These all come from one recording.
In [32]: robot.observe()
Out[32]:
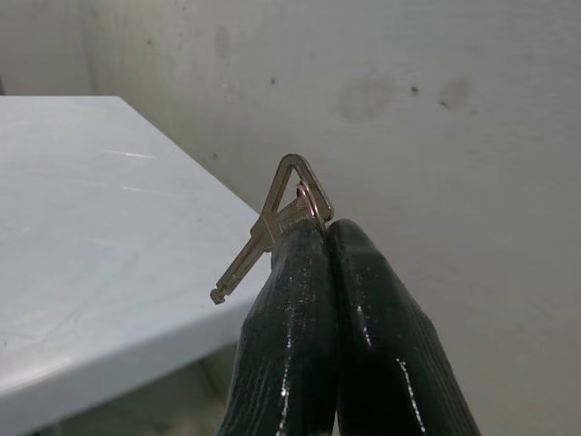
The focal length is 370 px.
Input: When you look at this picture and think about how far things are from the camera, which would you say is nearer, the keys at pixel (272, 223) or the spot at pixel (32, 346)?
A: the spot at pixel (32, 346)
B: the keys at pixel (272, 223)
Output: B: the keys at pixel (272, 223)
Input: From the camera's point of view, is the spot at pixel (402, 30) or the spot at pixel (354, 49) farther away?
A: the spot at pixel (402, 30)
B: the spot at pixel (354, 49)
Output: B: the spot at pixel (354, 49)
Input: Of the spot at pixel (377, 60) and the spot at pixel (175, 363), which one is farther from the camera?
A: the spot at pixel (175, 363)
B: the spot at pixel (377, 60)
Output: B: the spot at pixel (377, 60)
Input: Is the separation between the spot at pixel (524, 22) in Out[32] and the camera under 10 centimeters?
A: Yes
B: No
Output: B: No
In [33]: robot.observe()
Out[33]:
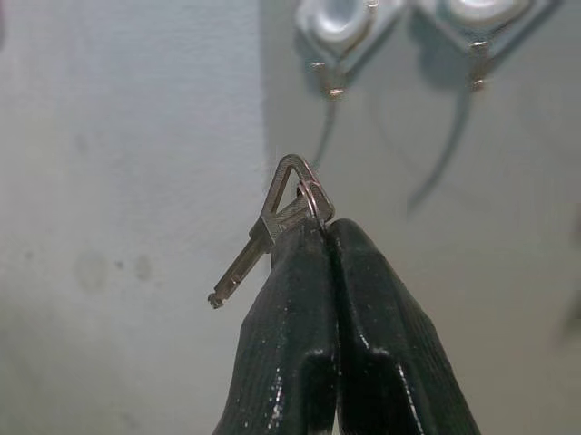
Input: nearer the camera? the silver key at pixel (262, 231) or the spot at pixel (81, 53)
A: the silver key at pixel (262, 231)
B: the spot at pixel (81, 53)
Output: A: the silver key at pixel (262, 231)
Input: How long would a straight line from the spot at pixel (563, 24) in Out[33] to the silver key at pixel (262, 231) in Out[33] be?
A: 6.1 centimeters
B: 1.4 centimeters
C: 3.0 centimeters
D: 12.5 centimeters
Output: D: 12.5 centimeters
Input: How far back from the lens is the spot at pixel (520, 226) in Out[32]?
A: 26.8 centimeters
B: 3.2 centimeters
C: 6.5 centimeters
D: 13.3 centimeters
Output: A: 26.8 centimeters
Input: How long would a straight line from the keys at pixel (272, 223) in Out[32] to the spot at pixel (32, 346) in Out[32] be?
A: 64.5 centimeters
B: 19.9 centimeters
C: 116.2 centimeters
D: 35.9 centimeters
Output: B: 19.9 centimeters
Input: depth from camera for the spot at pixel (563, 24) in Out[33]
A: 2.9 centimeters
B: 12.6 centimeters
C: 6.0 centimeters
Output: B: 12.6 centimeters
